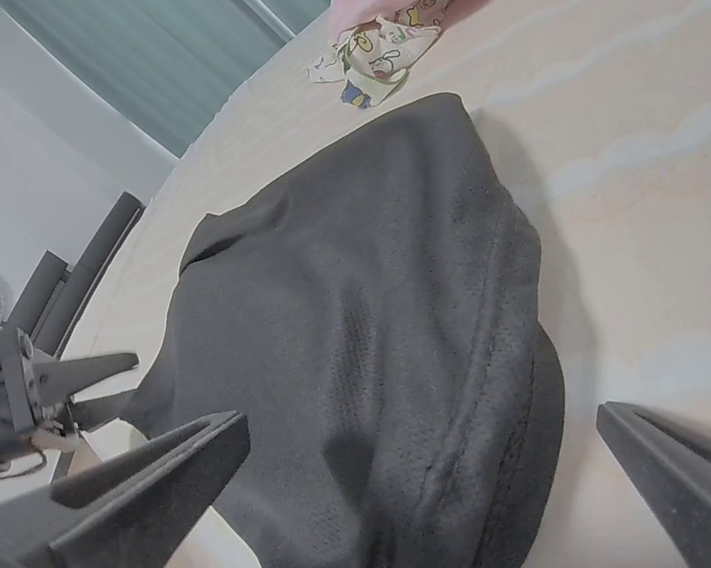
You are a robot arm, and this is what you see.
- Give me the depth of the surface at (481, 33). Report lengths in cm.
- 23.7 cm
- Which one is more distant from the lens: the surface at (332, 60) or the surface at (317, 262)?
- the surface at (332, 60)
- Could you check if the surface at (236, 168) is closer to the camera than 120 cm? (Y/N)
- Y
